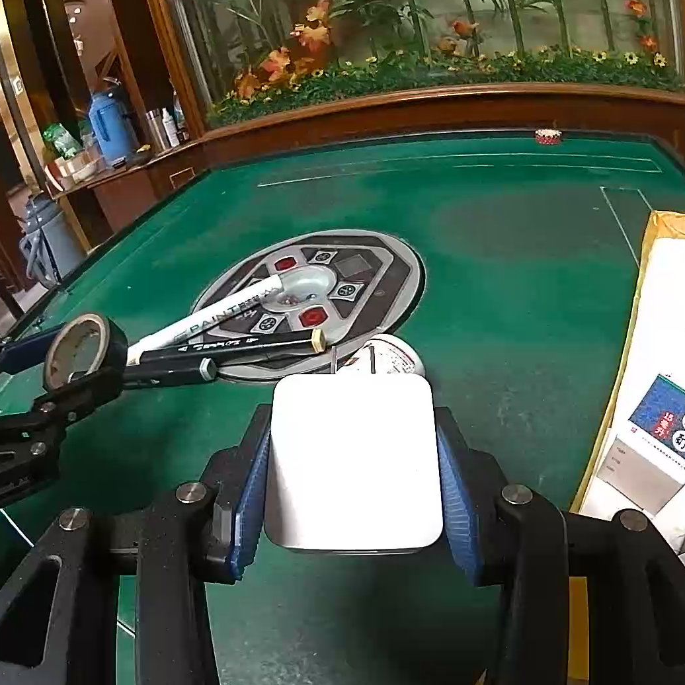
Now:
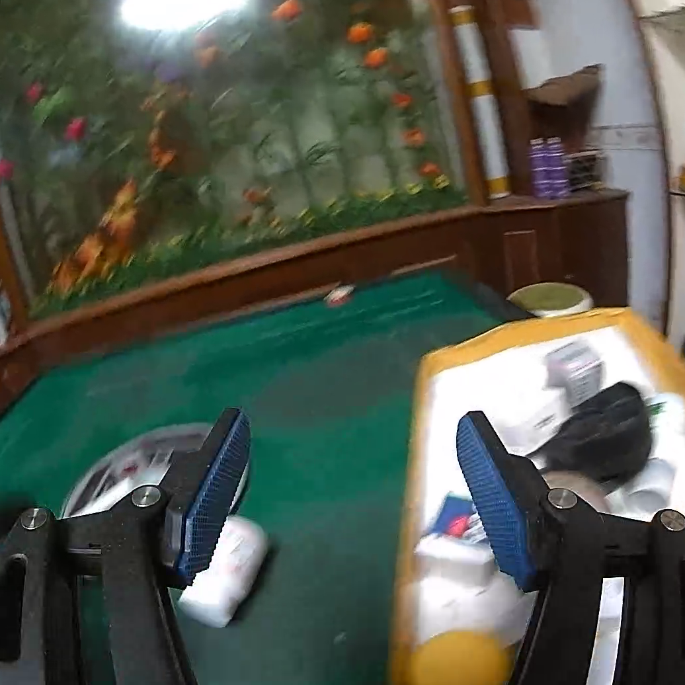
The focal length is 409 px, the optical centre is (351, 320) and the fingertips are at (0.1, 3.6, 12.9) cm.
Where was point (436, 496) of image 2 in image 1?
[650, 374]
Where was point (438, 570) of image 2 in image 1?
[627, 471]
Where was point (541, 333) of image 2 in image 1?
out of view
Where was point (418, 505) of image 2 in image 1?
[627, 377]
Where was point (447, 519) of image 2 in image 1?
[656, 408]
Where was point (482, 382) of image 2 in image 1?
out of view
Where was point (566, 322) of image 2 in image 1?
out of view
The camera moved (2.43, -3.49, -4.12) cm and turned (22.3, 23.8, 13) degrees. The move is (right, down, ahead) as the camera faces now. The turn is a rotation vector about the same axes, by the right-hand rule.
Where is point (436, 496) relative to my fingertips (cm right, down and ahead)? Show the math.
Same point in image 1: (650, 374)
Lens distortion: too large to triangulate
Depth by eye ~ 19.9 cm
Right of the camera ~ 4.5 cm
Down from the camera ~ 9.3 cm
From the fingertips = (right, down, depth) - fingertips = (4.5, 9.3, 19.9) - (0.1, 3.6, 12.9) = (4.4, 5.7, 7.0) cm
If I closed now, would that point be between the fingertips? no
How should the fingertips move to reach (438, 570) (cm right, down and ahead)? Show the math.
Same point in image 1: (627, 471)
Lens distortion: too large to triangulate
Depth by eye ~ 16.0 cm
Right of the camera ~ 4.0 cm
Down from the camera ~ 11.6 cm
From the fingertips = (right, down, depth) - fingertips = (4.0, 11.6, 16.0) - (0.1, 3.6, 12.9) = (3.9, 8.0, 3.1) cm
If I closed now, would that point be between the fingertips? no
